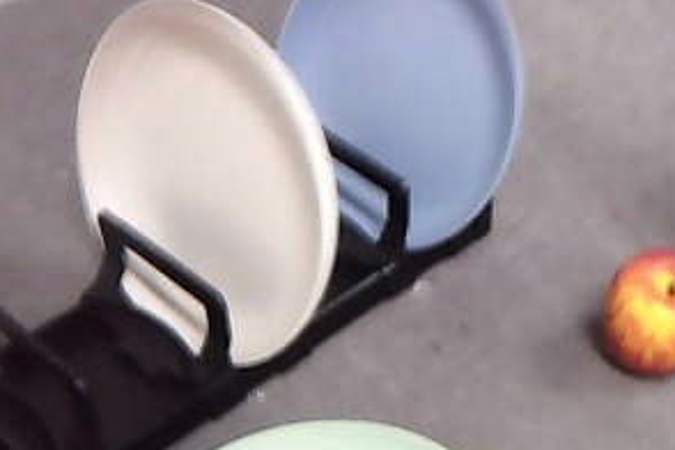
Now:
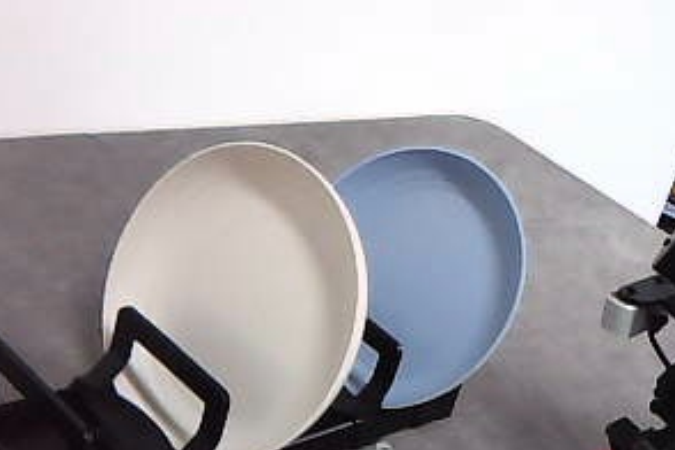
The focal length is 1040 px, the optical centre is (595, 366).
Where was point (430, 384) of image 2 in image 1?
[452, 212]
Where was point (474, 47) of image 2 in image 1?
out of view
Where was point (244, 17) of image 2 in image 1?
out of view
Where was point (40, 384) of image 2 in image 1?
[24, 334]
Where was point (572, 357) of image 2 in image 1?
[624, 120]
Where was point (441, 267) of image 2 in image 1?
[436, 73]
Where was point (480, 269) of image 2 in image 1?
[477, 69]
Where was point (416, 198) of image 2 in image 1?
out of view
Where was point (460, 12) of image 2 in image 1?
out of view
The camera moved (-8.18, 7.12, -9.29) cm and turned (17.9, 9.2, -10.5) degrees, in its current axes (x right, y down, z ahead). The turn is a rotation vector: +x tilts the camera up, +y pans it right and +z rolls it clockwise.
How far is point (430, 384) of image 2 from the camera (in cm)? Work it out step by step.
In image 1: (452, 212)
Lens distortion: small
Without the rotation = (452, 212) rotated by (-17.9, -9.2, 10.5) degrees = (278, 498)
Parallax in x = 278 - 430 = -152 px
Pixels from centre = 278 - 595 = -317 px
Depth = (focal length * move right - pixels from centre * move ahead) / parallax = (1040 * (-8.18) - (-317) * (-9.29)) / (-152) = (-8507.2 - 2944.93) / (-152) = -11452.13 / (-152) = 75.3 cm
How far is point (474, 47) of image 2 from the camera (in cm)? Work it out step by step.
In image 1: out of view, so can't triangulate
Depth: about 136.1 cm
